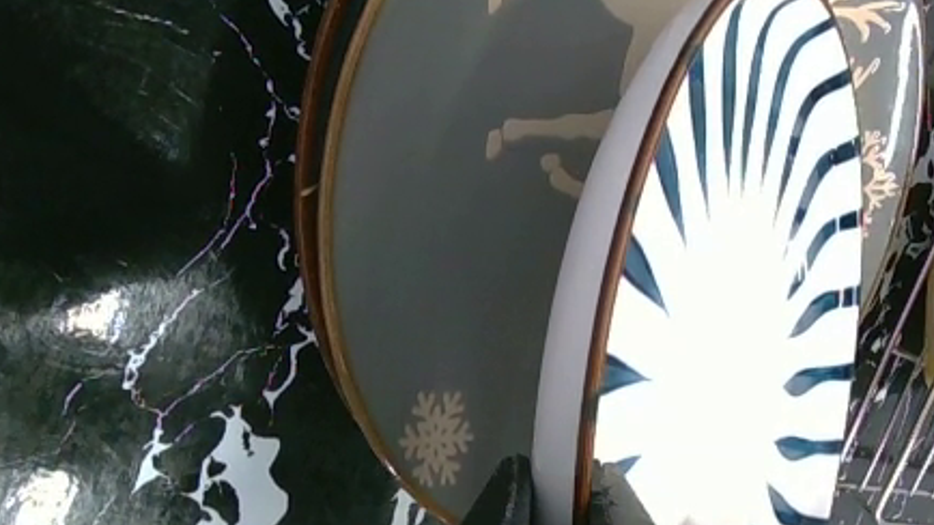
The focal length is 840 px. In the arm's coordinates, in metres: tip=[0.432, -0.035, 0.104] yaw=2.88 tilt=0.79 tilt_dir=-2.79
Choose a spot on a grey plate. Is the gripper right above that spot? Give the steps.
Grey plate: at (511, 20)
Where the gripper would land: (401, 358)
Error right in the picture ≈ 0.036 m
Error up in the picture ≈ 0.071 m
Picture right, in the arm's axes = (cos(yaw), sin(yaw)) = (cos(2.88), sin(2.88)) = (-0.966, 0.259)
Picture up, in the arm's axes = (-sin(yaw), cos(yaw)) = (-0.259, -0.966)
Move = error right × picture right + error up × picture up = 0.036 × (-0.966, 0.259) + 0.071 × (-0.259, -0.966) = (-0.053, -0.059) m
New position = tip + move = (0.432, -0.035) + (-0.053, -0.059) = (0.379, -0.094) m
Distance to move = √((-0.053)² + (-0.059)²) = 0.079 m
Lined up (within 0.02 m)? 0.079 ≥ 0.02, so no
